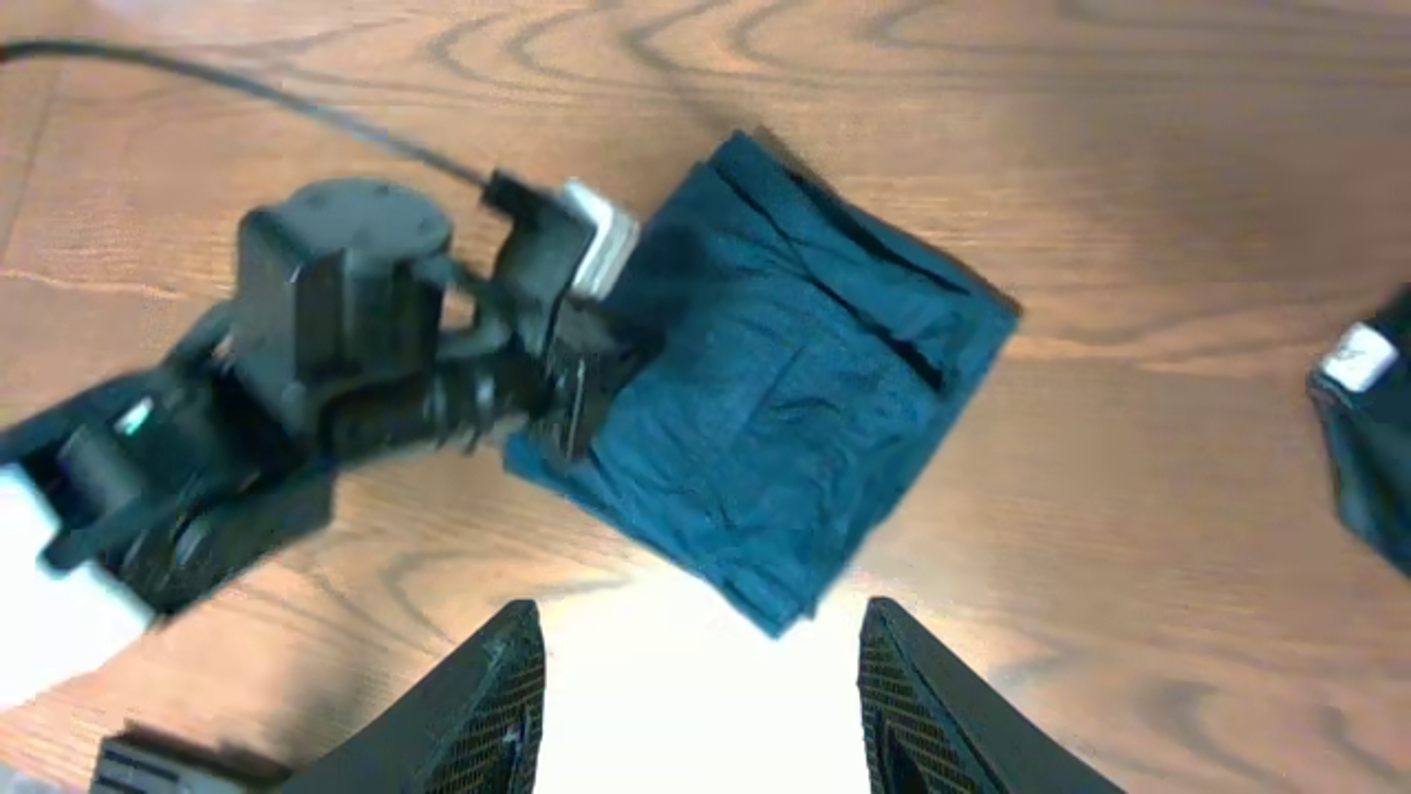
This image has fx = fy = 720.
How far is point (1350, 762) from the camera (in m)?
0.380
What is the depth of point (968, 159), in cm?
49.8
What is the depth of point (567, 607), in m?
0.523
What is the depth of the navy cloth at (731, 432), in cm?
49.6
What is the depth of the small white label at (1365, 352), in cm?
41.8
